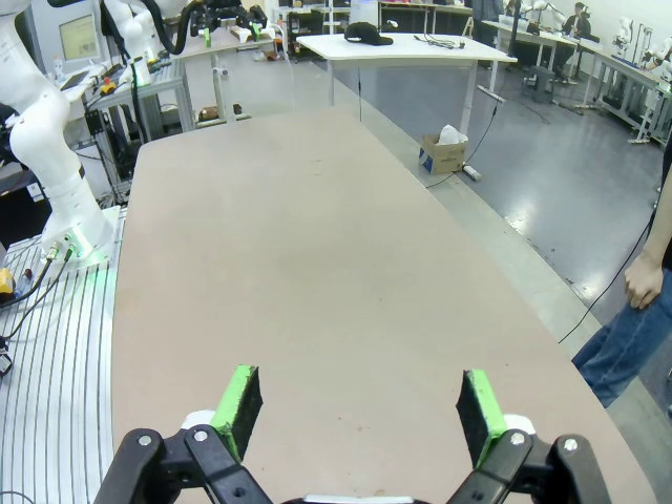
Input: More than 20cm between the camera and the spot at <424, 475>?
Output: yep
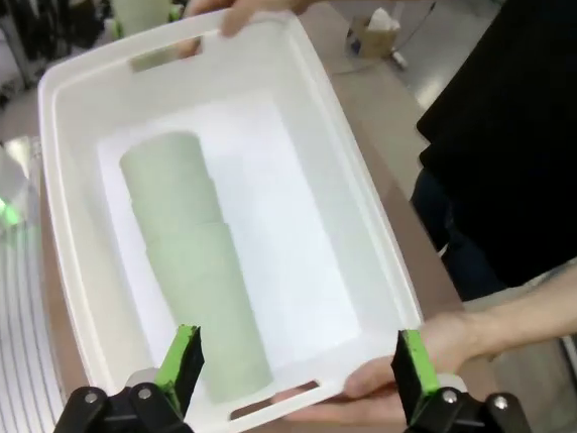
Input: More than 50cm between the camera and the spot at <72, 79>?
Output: nope
